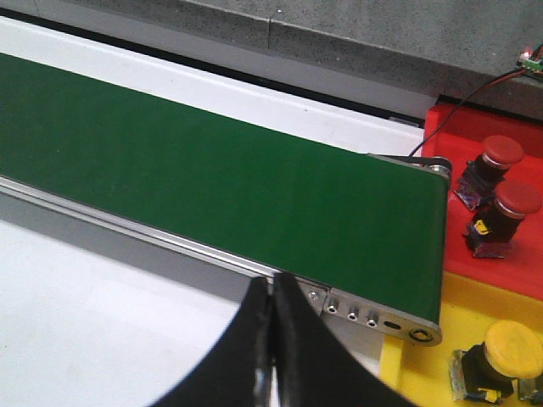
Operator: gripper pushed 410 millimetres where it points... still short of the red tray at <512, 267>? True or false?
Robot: False
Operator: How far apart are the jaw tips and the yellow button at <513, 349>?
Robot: Looks like 22.3 centimetres.
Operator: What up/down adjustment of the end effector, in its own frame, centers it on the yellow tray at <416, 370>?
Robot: Shift 17.5 centimetres down.
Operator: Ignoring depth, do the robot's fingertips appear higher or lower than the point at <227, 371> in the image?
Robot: In the image, the robot's fingertips appear higher than the point at <227, 371>.
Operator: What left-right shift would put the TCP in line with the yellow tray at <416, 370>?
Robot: It comes to 11.1 centimetres right.
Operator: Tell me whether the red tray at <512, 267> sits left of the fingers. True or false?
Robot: False
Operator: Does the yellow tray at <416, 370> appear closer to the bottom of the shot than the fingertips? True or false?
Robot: True.
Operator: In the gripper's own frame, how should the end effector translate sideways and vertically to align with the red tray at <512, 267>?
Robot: It's 22.6 centimetres right and 13.5 centimetres down.
